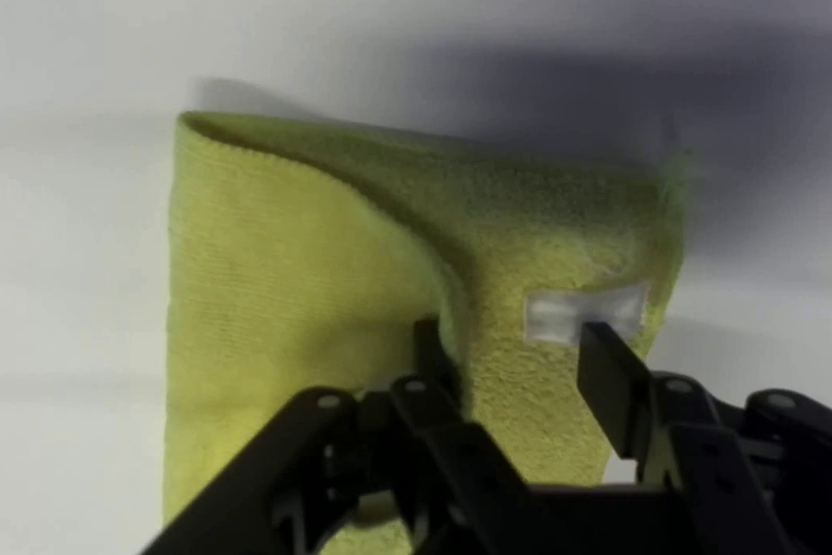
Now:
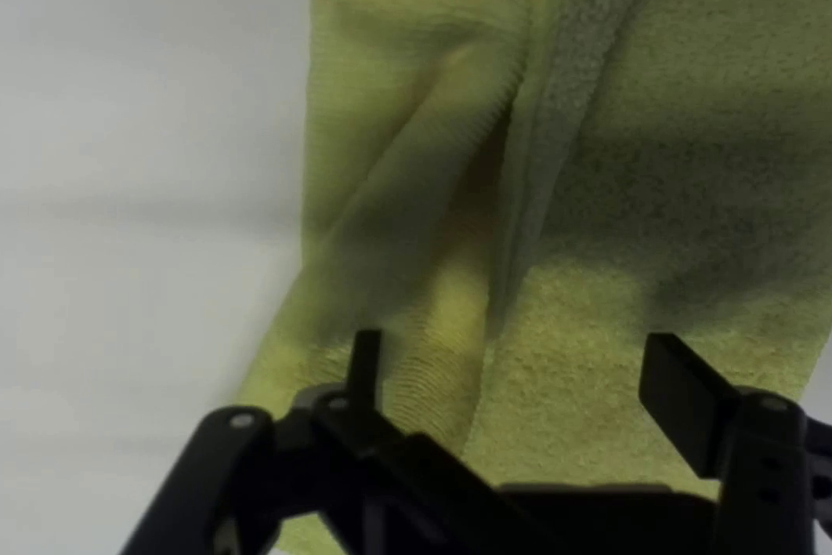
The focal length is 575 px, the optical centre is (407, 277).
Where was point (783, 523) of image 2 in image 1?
on the gripper
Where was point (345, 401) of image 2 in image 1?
on the gripper
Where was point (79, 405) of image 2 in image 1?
out of view
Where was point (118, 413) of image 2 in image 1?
out of view
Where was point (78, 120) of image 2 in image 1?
out of view
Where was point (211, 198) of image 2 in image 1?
out of view
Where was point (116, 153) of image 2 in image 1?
out of view
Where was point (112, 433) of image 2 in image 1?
out of view
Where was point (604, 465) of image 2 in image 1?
out of view
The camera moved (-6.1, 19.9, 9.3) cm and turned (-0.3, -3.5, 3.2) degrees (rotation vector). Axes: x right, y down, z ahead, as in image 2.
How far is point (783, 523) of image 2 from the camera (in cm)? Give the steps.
Same point in image 1: it moves with the camera, so can't triangulate
Estimated depth ≈ 7.8 cm
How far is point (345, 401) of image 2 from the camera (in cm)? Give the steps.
Same point in image 1: it moves with the camera, so can't triangulate
Estimated depth ≈ 11.9 cm
